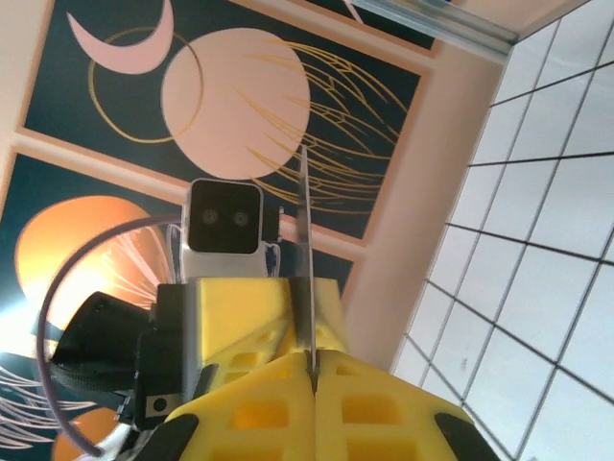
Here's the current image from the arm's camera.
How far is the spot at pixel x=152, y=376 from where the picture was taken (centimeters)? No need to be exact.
18 cm.
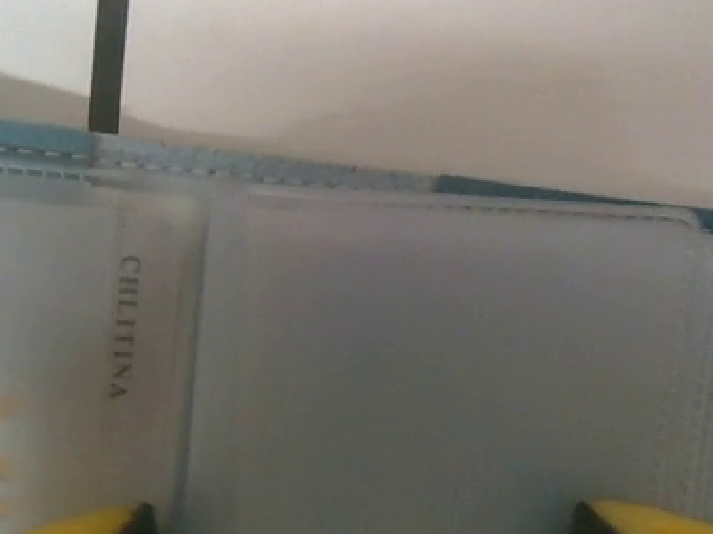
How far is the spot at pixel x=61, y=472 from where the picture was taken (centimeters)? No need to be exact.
9 cm.
